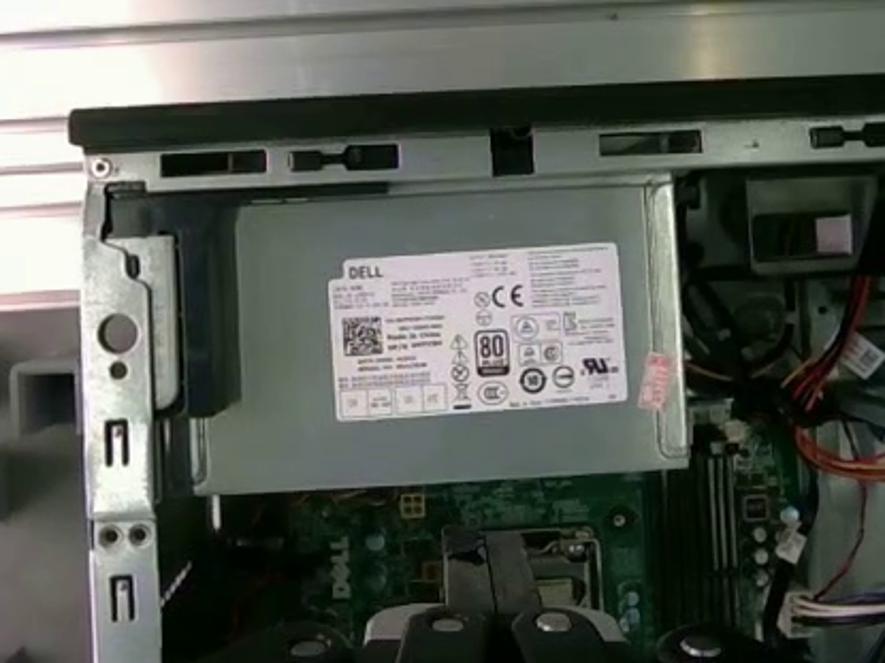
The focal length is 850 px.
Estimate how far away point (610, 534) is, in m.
0.360
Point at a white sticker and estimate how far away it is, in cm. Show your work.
Location: (485, 329)
Endpoints: (333, 342), (620, 322)
Size in pixels = √((620 − 333)² + (342 − 322)²) = 288 px
Actual size ≈ 7.6 cm
Distance = focal length × actual size / size in pixels = 850 × 7.6 / 288 = 22.4 cm
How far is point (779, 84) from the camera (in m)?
0.215
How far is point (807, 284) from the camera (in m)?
0.373
